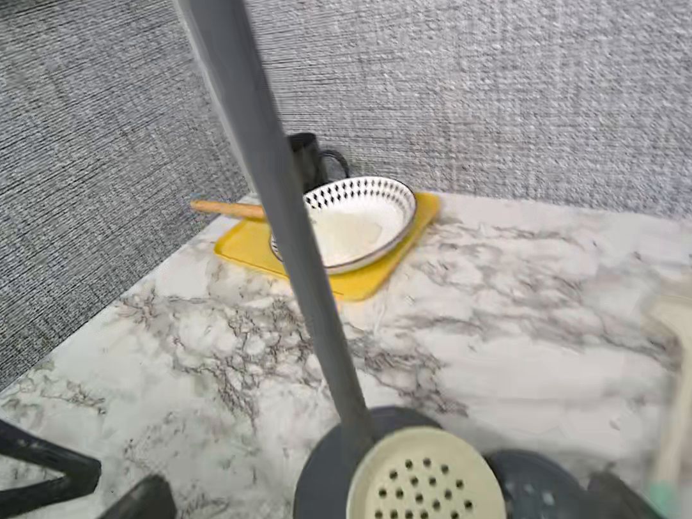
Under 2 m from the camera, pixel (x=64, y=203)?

yes

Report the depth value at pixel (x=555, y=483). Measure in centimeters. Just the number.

26.4

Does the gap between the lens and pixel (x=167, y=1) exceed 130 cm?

no

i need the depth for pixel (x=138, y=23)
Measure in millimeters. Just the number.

714

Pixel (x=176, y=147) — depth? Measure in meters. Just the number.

0.799

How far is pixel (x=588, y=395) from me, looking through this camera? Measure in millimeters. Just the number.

358

